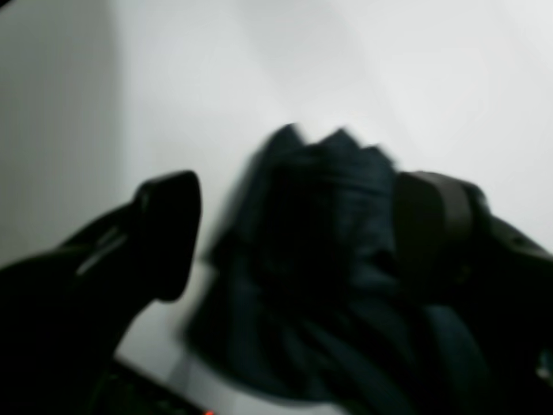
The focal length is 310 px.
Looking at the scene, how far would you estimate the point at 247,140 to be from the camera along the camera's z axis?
216mm

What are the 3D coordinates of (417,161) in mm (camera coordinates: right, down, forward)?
(118, -39, 253)

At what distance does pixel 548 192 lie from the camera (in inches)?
11.34

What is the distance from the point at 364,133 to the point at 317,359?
17.1 cm

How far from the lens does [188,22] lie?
234mm

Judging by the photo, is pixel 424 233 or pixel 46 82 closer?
pixel 424 233

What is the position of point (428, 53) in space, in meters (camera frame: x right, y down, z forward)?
(0.151, -0.153, 0.302)

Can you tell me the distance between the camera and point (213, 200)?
0.646ft

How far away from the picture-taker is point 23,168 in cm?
17.5

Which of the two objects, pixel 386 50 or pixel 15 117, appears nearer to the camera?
pixel 15 117

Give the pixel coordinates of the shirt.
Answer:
[328, 172]

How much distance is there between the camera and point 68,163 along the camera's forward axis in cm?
18.2

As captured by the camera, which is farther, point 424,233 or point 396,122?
point 396,122

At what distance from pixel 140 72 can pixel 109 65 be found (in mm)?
18

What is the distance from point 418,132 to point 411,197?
206mm

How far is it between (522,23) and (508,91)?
13.9 cm

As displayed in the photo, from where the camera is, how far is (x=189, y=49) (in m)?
0.226

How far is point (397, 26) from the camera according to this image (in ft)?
0.988
